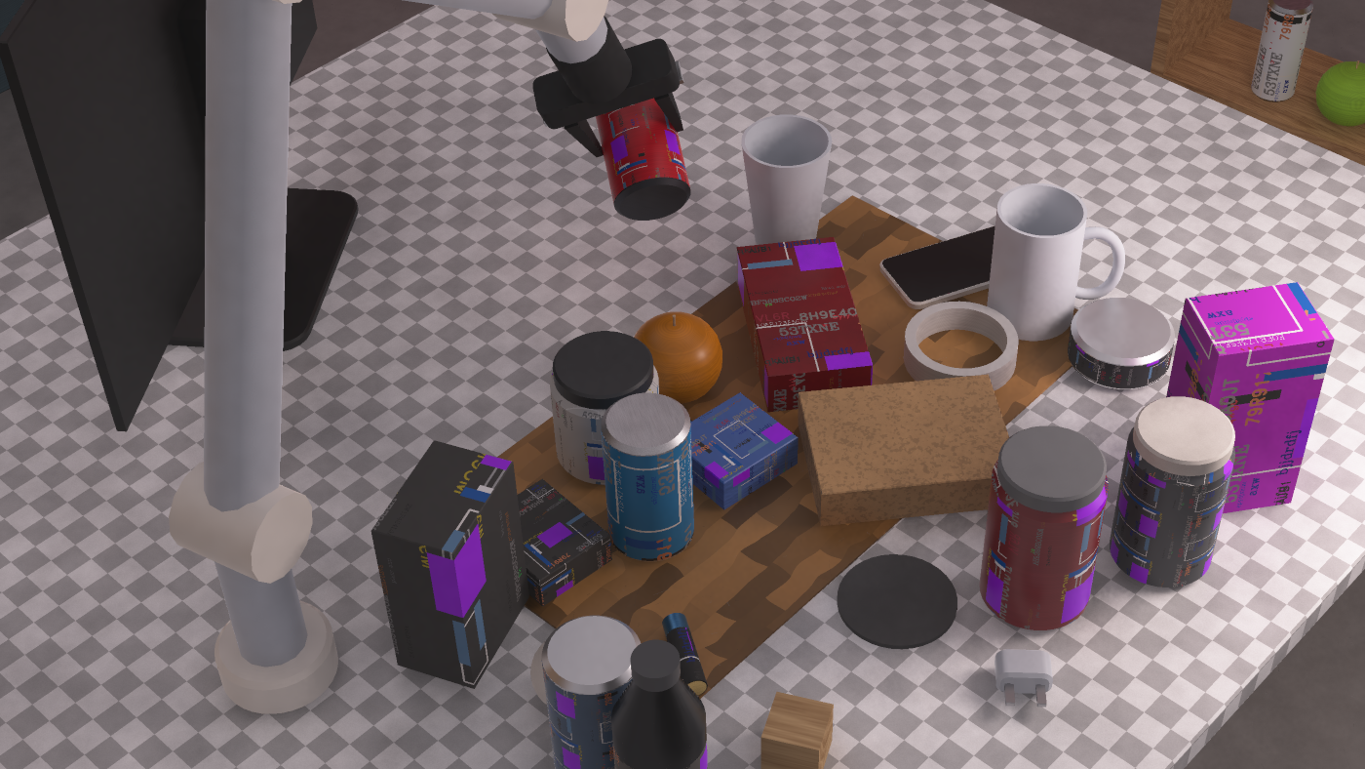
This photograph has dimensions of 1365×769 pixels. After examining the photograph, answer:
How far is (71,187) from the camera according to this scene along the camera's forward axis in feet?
4.556

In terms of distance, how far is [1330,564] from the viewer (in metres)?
1.478

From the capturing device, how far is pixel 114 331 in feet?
4.858

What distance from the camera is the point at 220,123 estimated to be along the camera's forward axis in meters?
1.166

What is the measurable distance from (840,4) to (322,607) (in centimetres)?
93.3

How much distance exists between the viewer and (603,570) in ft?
4.890

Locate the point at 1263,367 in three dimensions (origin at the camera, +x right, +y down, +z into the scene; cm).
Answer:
(41.9, -1.2, 141.5)

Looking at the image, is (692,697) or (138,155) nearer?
(692,697)

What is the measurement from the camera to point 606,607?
57.61 inches

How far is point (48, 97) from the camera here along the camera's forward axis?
4.402 feet

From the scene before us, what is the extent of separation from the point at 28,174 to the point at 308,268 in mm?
1327

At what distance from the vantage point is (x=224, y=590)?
1346 millimetres

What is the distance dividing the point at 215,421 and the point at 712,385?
473mm

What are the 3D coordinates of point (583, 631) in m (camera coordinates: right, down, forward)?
(-0.065, 0.163, 1.291)

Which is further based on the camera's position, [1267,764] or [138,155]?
[1267,764]

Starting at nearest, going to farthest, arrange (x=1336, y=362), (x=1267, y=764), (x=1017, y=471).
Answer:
1. (x=1017, y=471)
2. (x=1336, y=362)
3. (x=1267, y=764)

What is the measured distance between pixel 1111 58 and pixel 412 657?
99.8 cm

